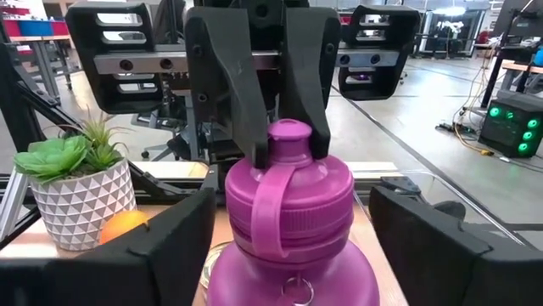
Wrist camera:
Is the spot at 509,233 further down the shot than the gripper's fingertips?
yes

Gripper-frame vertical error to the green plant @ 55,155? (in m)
down: 0.090 m

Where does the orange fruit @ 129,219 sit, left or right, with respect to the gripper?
left

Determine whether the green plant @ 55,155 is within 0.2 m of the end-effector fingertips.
no

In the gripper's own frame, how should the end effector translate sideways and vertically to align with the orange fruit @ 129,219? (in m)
left: 0.215 m, down: 0.178 m

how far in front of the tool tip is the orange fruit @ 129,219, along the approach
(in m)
0.241 m

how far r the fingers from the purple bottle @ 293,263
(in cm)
2.4 cm

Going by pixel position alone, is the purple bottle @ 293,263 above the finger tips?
no

